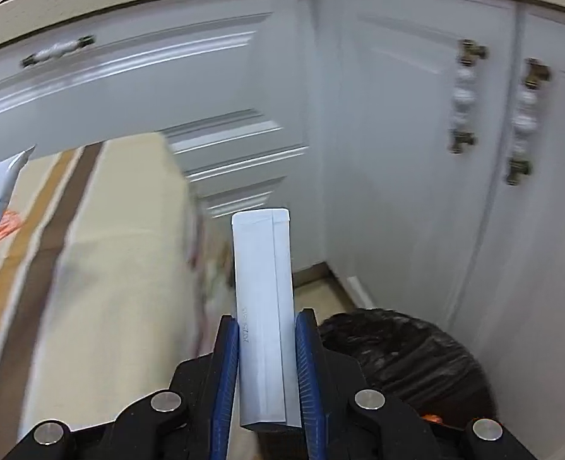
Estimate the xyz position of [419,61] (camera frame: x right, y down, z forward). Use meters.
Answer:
(0.165, -0.200, 0.411)

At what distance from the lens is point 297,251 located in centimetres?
89.4

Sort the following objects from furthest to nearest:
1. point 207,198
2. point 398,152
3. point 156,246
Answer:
point 207,198 → point 398,152 → point 156,246

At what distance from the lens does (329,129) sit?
2.324 ft

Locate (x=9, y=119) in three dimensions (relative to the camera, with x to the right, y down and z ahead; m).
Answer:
(-0.433, -0.178, 0.490)

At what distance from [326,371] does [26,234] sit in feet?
1.01

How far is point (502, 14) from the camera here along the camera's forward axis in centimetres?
27.0

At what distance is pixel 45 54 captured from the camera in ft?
1.46

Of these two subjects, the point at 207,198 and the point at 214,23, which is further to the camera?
the point at 207,198

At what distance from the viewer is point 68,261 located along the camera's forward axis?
0.833 ft

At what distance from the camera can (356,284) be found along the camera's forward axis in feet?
2.62

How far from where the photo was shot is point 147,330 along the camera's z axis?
0.21 m

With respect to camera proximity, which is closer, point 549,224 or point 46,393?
point 46,393

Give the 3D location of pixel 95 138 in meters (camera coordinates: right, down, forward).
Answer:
(-0.307, -0.151, 0.573)

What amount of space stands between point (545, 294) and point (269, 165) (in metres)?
0.54

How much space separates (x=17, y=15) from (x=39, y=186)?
287 millimetres

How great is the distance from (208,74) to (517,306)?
556 mm

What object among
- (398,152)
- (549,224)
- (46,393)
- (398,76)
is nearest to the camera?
(46,393)

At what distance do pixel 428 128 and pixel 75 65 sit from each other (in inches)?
20.19

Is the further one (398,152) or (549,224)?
(398,152)

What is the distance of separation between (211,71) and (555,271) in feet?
1.84

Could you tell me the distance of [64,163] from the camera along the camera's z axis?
1.316 feet

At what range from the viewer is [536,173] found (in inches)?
12.02
